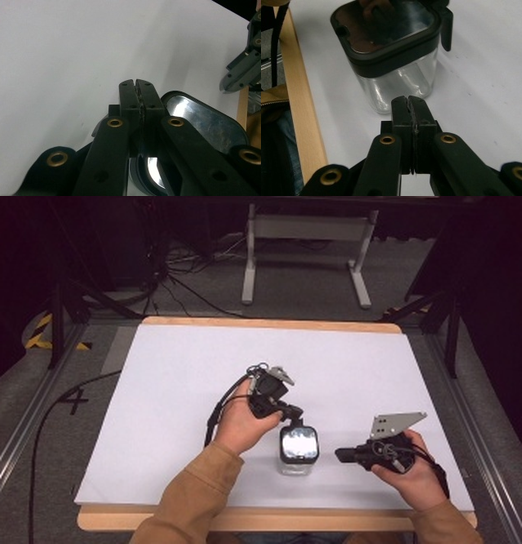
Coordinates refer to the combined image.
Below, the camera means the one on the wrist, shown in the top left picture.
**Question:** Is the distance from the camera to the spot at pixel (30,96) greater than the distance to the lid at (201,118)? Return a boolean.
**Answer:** true

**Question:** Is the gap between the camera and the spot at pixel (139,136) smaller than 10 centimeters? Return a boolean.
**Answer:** true

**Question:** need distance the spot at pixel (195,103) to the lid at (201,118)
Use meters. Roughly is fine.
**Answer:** ~0.01 meters

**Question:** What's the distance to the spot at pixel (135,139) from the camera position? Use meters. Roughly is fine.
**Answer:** ~0.09 meters

